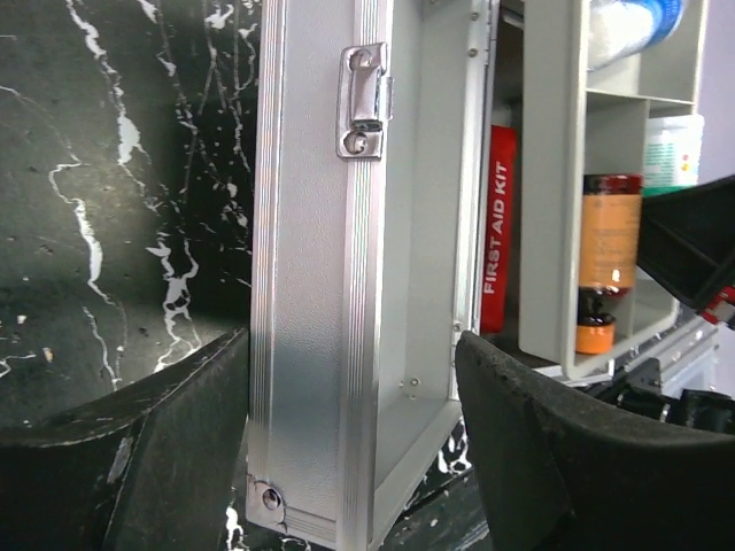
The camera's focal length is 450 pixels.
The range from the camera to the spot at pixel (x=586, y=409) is 81 mm.
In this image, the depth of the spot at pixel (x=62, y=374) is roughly 259 mm.
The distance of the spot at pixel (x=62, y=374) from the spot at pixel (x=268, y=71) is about 226 mm.
